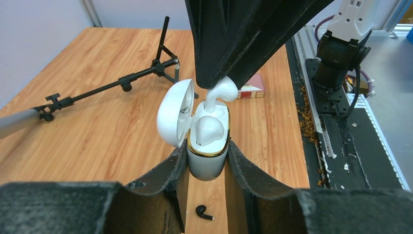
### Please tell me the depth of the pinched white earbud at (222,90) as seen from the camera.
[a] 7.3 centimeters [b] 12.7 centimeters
b

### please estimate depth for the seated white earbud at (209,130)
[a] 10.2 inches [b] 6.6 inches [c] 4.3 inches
c

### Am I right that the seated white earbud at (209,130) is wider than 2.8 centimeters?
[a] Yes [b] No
b

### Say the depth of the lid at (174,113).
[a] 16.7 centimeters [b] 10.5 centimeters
b

